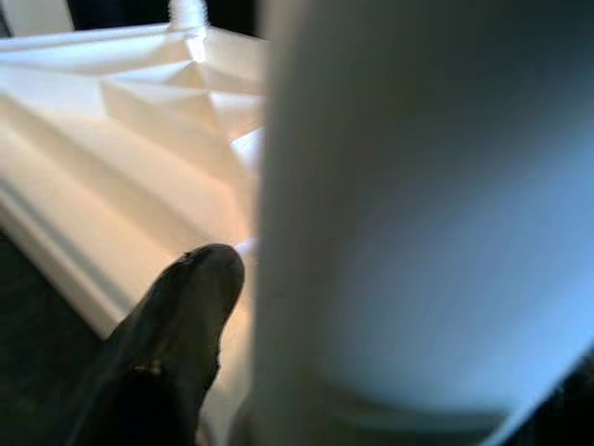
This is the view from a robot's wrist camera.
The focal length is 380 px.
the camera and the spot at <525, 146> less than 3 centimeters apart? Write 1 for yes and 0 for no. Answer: 0
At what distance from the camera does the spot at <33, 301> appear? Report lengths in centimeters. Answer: roughly 16.2 centimeters
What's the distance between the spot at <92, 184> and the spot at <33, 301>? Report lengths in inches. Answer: roughly 2.4 inches
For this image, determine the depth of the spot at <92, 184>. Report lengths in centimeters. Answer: roughly 19.0 centimeters
